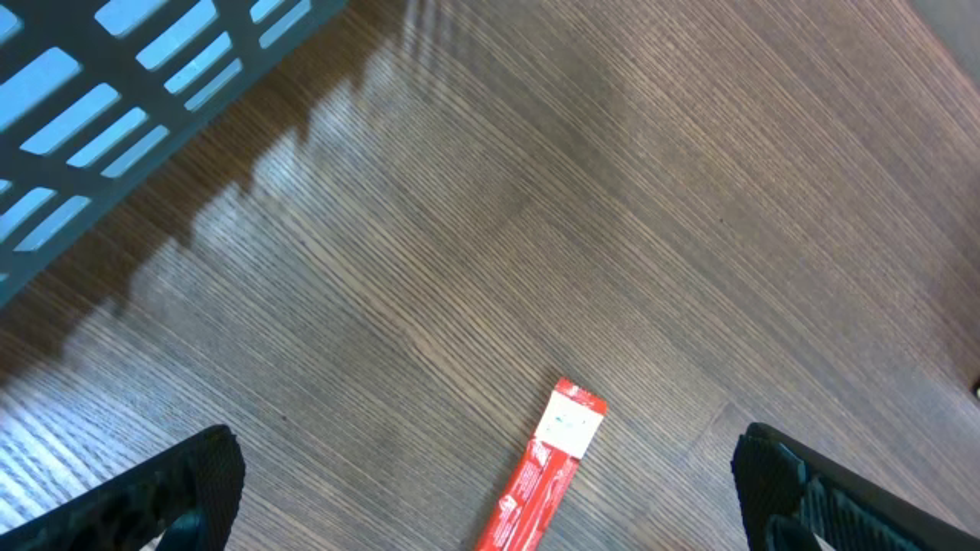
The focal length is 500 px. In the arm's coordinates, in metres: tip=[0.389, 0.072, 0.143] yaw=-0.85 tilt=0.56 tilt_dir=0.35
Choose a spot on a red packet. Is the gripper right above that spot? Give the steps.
Red packet: pixel (573, 415)
Where the gripper would land: (419, 362)
Offset right in the image ≈ 0.079 m
Offset up in the image ≈ -0.027 m
Image right, in the arm's axes = (cos(yaw), sin(yaw)) = (cos(-0.85), sin(-0.85)) = (0.660, -0.751)
Image up, in the arm's axes = (-sin(yaw), cos(yaw)) = (0.751, 0.660)
Move = offset right * image right + offset up * image up = 0.079 * (0.660, -0.751) + (-0.027) * (0.751, 0.660) = (0.032, -0.077) m
Target = tip + move = (0.389, 0.072) + (0.032, -0.077) = (0.421, -0.005) m
Distance to move = sqrt(0.032^2 + (-0.077)^2) = 0.083 m
Lined up (within 0.02 m)? 0.083 >= 0.02, so no
